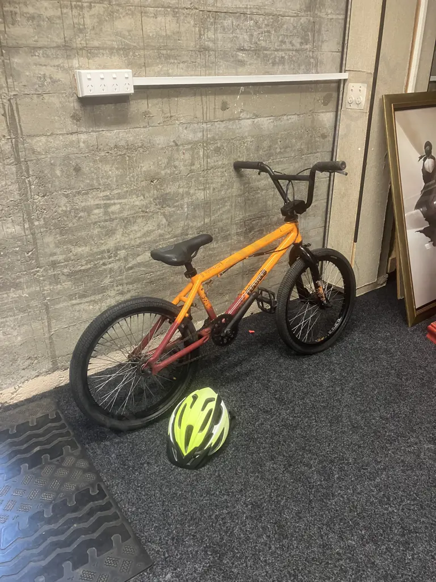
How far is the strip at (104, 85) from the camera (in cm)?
167.7
